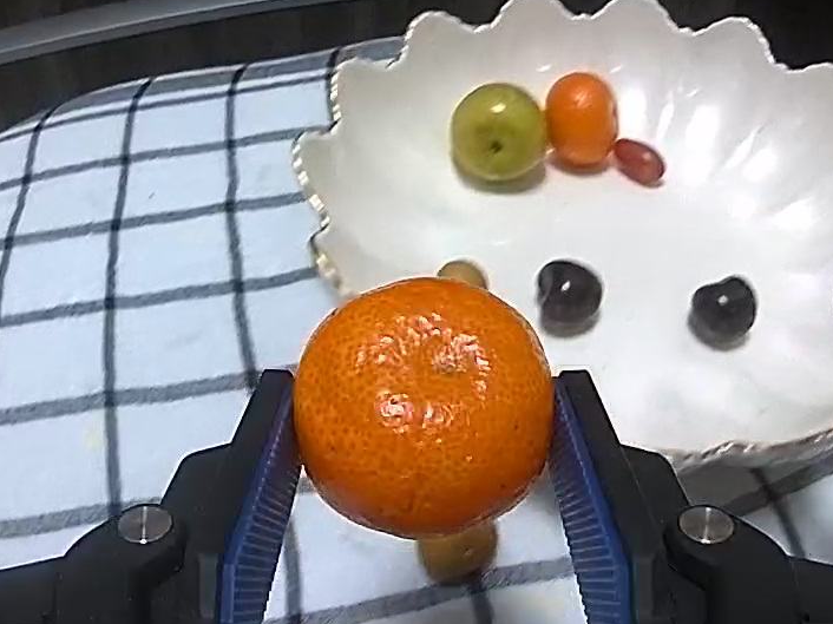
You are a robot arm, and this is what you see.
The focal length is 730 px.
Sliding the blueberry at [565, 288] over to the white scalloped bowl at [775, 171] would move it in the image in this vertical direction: up.
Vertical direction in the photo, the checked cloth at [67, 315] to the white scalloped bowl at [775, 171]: up.
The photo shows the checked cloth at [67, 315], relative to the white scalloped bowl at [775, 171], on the left.
